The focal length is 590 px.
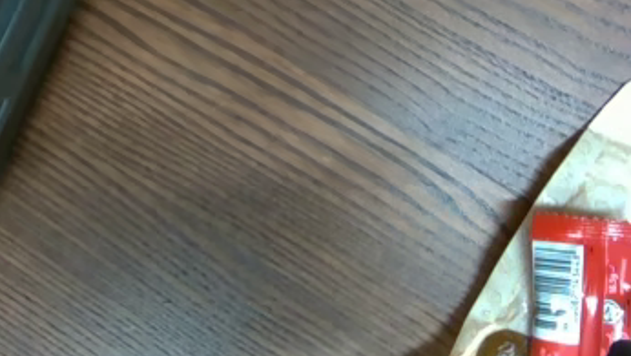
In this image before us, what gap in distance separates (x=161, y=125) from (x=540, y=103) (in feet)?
0.465

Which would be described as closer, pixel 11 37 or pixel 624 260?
pixel 11 37

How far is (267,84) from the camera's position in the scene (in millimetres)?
222

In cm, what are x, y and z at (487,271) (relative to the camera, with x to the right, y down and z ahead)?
(6.5, 3.5, 22.9)

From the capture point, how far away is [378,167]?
225 millimetres

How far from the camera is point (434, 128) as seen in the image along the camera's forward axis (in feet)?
0.733

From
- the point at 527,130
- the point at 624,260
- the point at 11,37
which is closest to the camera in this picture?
the point at 11,37

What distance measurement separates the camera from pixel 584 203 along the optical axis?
0.213 metres

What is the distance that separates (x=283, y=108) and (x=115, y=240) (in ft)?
0.275

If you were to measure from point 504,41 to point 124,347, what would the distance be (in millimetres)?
188

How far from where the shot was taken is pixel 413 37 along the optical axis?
220mm

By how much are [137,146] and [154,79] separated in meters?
0.027

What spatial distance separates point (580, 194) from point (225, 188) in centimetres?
12.8

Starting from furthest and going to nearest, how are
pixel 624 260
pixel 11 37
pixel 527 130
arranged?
1. pixel 527 130
2. pixel 624 260
3. pixel 11 37

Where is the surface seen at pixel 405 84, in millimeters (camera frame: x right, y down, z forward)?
(33, -35, 222)

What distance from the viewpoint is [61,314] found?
23.3 centimetres

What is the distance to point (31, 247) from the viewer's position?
230 mm

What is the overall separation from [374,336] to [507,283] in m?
0.054

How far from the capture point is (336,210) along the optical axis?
0.227 meters

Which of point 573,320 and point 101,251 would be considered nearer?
point 573,320

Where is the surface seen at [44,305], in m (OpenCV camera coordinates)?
(-0.110, 0.052, 0.233)

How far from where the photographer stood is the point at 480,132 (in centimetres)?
22.3
